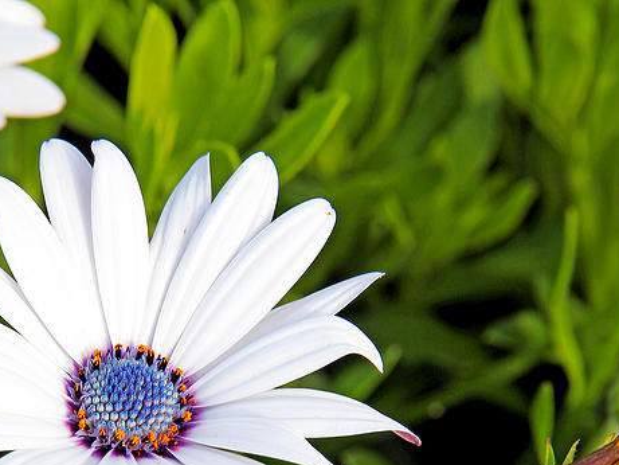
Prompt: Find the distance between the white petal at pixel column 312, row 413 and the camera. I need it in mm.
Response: 216mm.

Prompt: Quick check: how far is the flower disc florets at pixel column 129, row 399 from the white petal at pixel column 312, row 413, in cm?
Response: 2.4cm.

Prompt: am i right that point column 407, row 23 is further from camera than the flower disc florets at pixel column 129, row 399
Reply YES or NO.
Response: YES.

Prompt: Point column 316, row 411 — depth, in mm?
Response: 216mm.

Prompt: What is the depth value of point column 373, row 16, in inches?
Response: 13.0in.

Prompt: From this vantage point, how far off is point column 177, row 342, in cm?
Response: 24.2cm.

